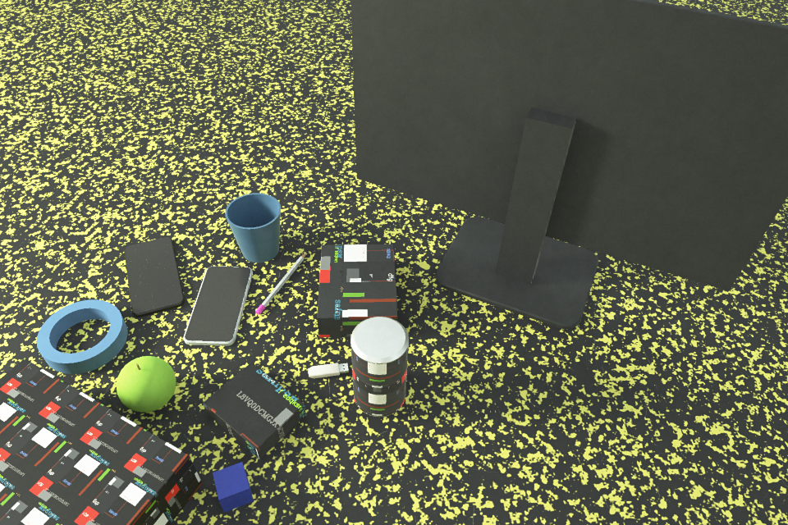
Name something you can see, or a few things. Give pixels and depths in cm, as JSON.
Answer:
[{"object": "cube", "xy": [232, 486], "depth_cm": 65.5}, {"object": "can", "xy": [379, 365], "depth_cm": 67.0}]

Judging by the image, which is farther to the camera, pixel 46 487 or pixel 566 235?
pixel 566 235

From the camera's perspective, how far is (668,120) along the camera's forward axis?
67.9cm

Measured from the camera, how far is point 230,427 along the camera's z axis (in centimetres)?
71.5

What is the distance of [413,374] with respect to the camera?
0.798 m

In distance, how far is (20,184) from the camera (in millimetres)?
1056

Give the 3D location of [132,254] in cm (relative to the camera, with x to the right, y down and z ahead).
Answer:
(-40.0, -1.2, 93.1)

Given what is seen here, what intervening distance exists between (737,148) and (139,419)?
0.763m

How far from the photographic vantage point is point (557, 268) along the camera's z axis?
924 mm

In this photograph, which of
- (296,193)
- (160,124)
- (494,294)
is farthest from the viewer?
(160,124)

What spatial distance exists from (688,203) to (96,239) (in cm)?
85.9

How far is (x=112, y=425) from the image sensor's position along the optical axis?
2.169 ft

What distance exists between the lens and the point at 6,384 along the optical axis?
0.695 metres

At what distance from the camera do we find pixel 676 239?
77.4 centimetres

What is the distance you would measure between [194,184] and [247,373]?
0.443m

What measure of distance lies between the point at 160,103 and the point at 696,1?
141.9 cm

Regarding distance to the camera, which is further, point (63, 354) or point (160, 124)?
point (160, 124)

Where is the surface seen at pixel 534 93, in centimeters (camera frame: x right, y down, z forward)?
(16.8, -20.2, 72.5)
